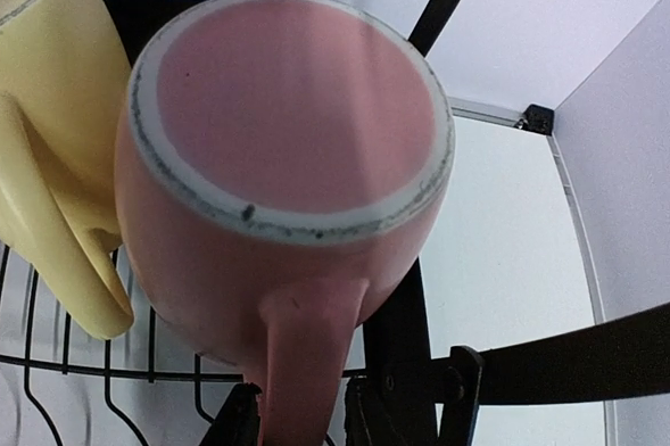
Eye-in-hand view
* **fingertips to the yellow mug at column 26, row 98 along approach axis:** 0.012 m.
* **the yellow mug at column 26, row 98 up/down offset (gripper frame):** Up: 0.077 m.
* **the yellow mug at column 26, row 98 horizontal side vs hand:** Left.
